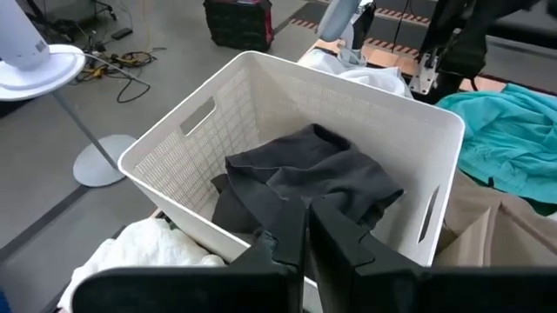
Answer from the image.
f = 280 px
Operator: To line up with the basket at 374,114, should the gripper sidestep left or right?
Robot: right
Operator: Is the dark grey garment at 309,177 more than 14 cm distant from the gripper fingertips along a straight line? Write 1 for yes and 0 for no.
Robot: 1
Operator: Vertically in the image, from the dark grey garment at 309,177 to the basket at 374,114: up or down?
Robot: up
